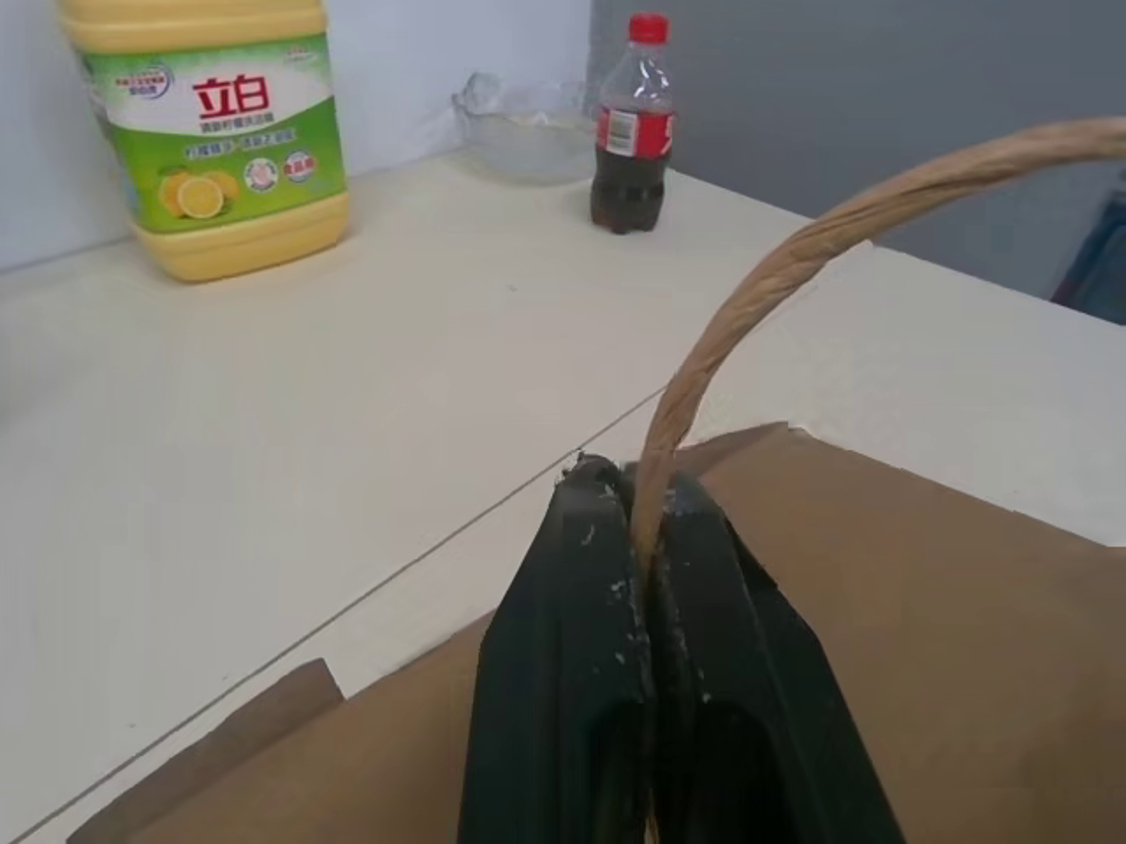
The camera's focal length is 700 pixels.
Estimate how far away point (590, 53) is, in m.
0.79
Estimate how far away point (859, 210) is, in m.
0.06
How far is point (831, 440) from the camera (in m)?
0.38
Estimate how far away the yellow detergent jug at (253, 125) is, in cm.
42.4
